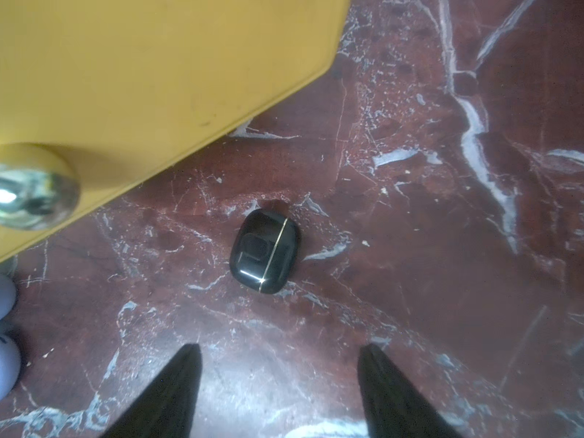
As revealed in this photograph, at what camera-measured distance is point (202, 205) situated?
0.651ft

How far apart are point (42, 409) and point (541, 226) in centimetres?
38.8

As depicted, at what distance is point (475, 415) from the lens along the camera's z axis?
0.166 meters

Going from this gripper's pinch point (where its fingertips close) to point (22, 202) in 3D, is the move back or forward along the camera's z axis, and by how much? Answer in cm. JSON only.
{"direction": "back", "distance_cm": 3.5}

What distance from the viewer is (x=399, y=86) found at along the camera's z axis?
205mm

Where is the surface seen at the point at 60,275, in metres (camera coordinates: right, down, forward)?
(-0.195, 0.045, 0.195)

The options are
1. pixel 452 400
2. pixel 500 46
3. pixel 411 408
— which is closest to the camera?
pixel 411 408

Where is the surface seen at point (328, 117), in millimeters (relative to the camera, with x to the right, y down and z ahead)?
(29, -78, 204)

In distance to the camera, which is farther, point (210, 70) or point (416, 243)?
point (416, 243)

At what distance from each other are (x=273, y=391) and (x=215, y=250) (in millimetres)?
104

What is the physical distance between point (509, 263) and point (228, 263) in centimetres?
20.0

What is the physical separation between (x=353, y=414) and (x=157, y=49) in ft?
0.689

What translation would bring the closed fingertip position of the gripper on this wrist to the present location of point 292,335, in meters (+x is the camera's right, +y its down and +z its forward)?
(0.005, 0.029, 0.084)

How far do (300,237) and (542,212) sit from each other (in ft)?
0.561

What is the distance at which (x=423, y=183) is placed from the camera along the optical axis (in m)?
0.192

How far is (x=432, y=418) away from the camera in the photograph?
64 millimetres

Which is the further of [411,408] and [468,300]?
[468,300]

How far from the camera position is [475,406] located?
0.548ft

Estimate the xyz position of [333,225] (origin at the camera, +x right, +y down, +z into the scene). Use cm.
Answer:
(3.1, 0.4, 19.0)

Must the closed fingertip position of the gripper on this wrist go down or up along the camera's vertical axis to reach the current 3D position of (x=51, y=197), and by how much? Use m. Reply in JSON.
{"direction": "up", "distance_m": 0.055}

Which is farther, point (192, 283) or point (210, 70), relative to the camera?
point (192, 283)

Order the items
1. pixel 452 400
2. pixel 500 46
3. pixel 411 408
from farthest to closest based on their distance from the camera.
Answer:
pixel 500 46, pixel 452 400, pixel 411 408

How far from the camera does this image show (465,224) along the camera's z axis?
0.609 ft

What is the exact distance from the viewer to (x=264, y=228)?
170 millimetres

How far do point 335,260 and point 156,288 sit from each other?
0.142m

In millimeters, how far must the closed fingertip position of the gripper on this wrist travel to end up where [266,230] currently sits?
86

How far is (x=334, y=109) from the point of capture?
205mm
